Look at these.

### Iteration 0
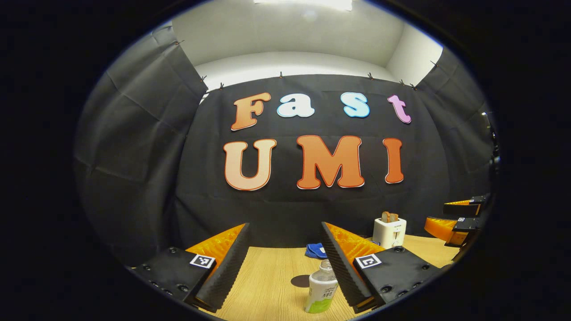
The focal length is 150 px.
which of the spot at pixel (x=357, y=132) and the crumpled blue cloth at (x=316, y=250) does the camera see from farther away The spot at pixel (x=357, y=132) sits farther back.
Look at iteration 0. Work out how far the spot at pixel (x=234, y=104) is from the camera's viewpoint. 38.8 in, roughly.
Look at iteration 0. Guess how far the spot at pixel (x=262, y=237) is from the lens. Roughly 26.0 in.

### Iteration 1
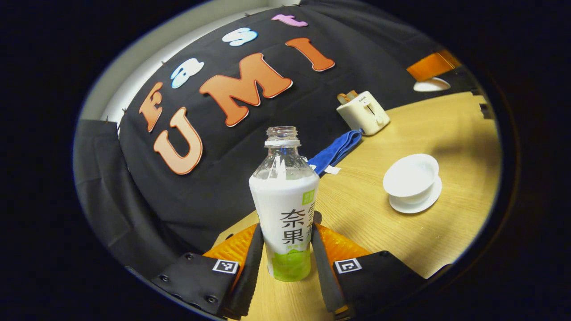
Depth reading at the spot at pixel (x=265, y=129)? It's roughly 23.3 in from the lens.
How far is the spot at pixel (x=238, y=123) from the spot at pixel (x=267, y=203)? 21.6 in or so.
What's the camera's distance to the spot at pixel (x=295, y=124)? Depth: 23.9 in.

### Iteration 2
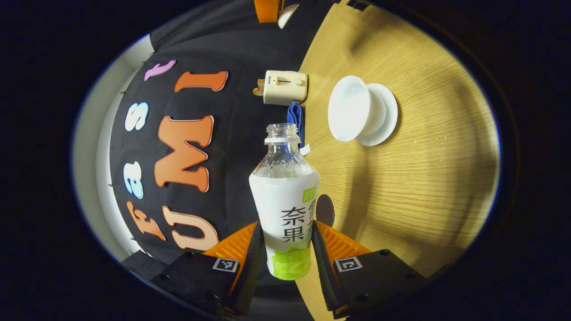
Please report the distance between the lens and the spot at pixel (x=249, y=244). It's roughly 3.7 in from the lens.
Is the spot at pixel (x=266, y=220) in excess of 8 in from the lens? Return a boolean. false
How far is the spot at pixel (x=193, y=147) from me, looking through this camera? The camera is 21.0 in from the spot at pixel (x=193, y=147).
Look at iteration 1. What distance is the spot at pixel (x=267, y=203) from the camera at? Depth: 3.9 in.
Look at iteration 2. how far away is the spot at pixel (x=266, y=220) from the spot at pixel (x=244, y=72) Looks like 31.2 in.
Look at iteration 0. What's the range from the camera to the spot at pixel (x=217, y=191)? Roughly 29.3 in from the viewpoint.
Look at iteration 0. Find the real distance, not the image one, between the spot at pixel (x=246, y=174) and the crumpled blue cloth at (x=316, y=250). It's about 22.7 in.
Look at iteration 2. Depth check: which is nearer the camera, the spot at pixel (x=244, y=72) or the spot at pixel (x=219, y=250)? Pretty sure it's the spot at pixel (x=219, y=250).
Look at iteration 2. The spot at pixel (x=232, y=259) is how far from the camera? 2.7 in, roughly.
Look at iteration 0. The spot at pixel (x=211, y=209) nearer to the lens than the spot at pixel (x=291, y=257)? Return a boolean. false
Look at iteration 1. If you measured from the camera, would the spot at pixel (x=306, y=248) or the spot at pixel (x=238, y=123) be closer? Going with the spot at pixel (x=306, y=248).
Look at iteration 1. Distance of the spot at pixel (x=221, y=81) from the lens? Estimated at 20.5 in.
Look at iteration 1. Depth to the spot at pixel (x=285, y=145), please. 4.2 in, roughly.
